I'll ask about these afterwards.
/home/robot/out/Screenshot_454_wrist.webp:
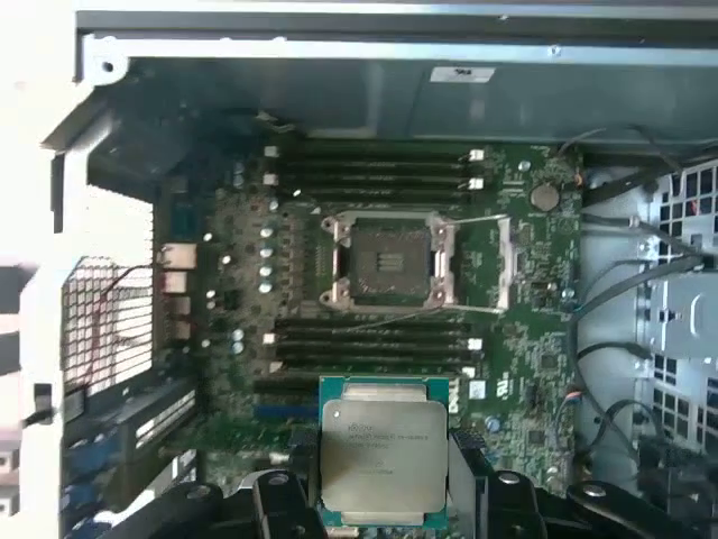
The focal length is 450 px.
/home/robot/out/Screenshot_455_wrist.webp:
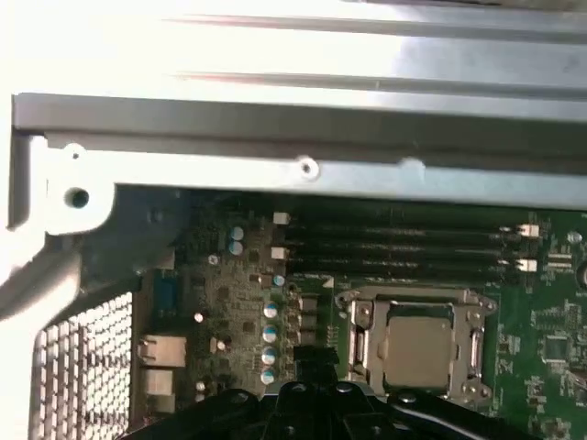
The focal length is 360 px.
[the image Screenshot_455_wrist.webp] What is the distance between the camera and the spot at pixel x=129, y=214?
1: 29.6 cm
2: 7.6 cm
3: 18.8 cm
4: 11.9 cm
4
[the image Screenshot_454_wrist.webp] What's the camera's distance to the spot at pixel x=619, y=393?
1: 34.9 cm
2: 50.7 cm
1
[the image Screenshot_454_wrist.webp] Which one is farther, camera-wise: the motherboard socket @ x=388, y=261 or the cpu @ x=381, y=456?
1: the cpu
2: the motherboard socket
2
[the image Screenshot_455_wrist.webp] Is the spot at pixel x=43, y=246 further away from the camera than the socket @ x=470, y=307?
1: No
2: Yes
1
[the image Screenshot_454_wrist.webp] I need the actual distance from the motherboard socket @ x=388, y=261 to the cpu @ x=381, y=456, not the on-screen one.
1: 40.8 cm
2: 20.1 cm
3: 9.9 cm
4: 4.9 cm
2
